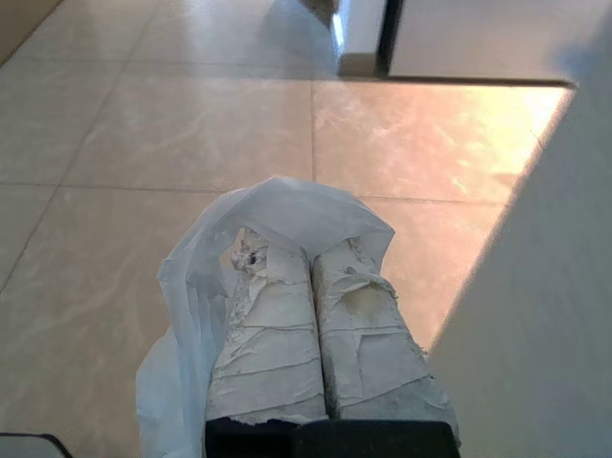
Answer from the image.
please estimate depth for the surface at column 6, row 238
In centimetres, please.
96.1 centimetres.

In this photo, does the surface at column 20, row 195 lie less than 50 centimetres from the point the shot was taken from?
No.

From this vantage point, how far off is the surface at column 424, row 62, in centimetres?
147.5 centimetres.

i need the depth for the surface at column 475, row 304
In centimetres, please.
33.4 centimetres.

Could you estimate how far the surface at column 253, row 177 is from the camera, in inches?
44.8 inches.

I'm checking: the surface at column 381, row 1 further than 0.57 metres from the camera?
Yes.

